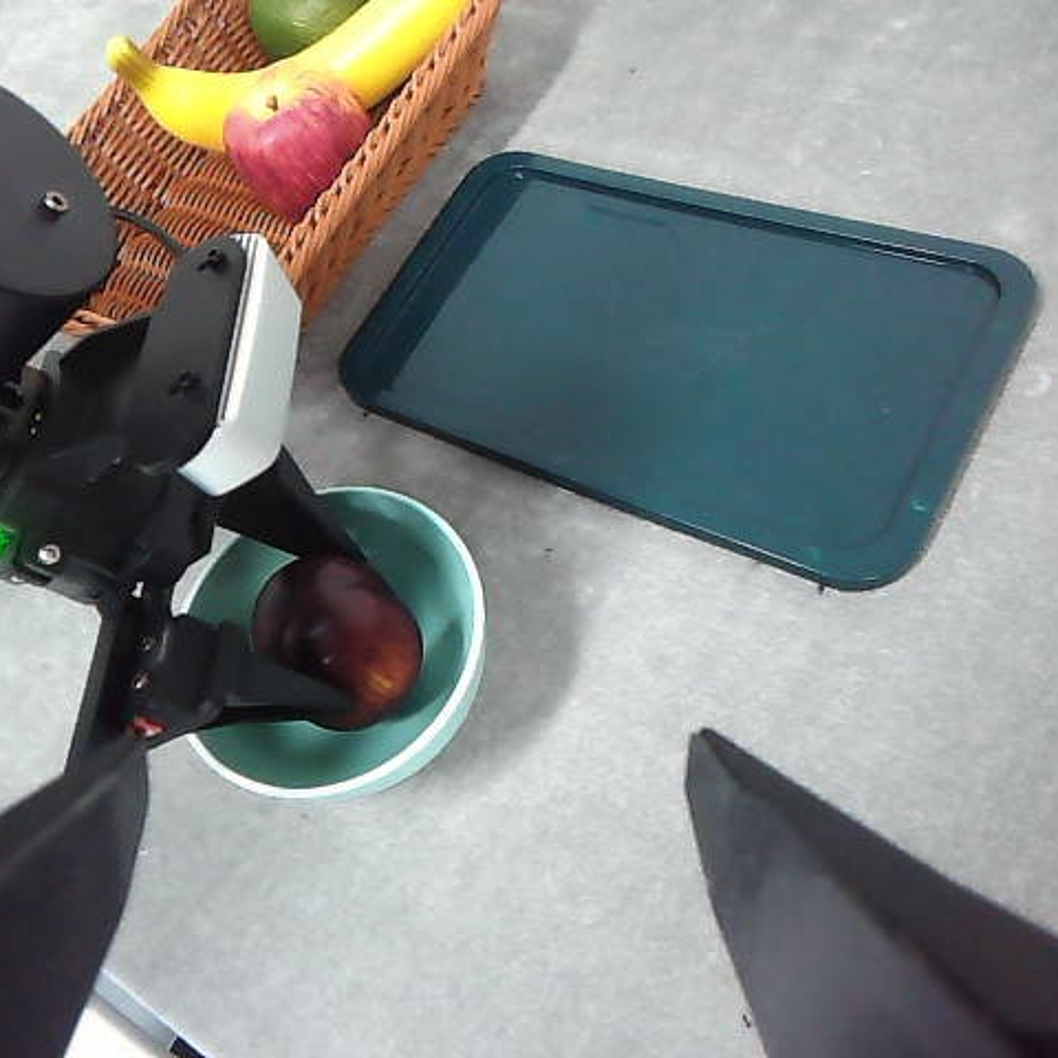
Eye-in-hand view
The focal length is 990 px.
- the dark green tray length estimate: 26.6 cm.
- camera-to-dark green tray distance: 41.4 cm.
- the teal bowl depth from viewpoint: 35.3 cm.
